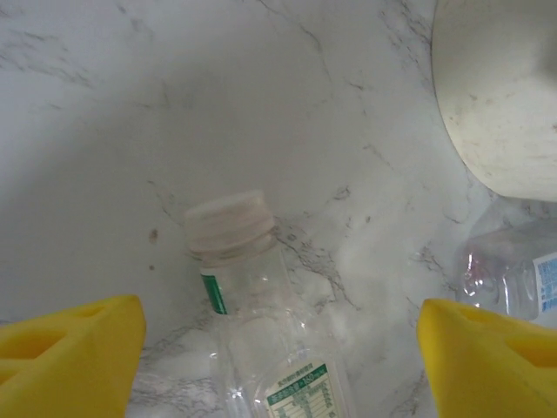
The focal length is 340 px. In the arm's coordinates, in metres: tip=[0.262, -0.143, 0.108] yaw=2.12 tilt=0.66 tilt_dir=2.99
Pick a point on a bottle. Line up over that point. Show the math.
Bottle: pixel (281, 369)
Spot straight below the gripper: (204, 261)
Offset right in the image ≈ 0.019 m
Offset up in the image ≈ -0.038 m
Image right, in the arm's axes = (cos(yaw), sin(yaw)) = (cos(2.12), sin(2.12)) = (-0.522, 0.853)
Image up, in the arm's axes = (-sin(yaw), cos(yaw)) = (-0.853, -0.522)
Move = offset right × image right + offset up × image up = 0.019 × (-0.522, 0.853) + (-0.038) × (-0.853, -0.522) = (0.022, 0.036) m
Target = tip + move = (0.262, -0.143) + (0.022, 0.036) = (0.284, -0.107) m
Distance to move = √(0.022² + 0.036²) = 0.042 m
Lined up to begin with (within 0.02 m)? 0.042 ≥ 0.02, so no
